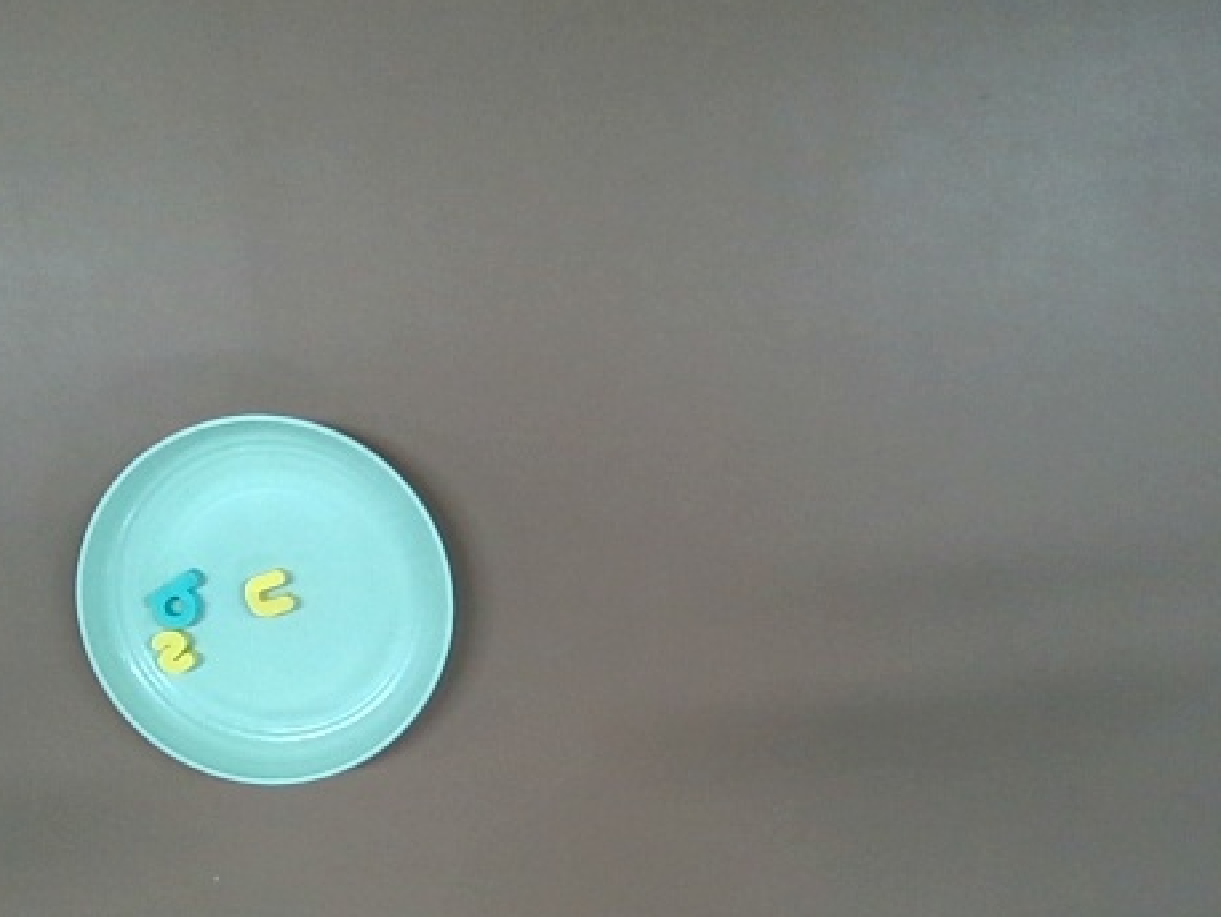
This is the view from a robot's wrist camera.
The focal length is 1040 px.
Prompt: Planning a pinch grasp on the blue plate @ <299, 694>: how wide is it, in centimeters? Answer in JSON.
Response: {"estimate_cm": 19.7}

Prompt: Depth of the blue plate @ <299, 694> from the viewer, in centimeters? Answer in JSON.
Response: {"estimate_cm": 57.1}

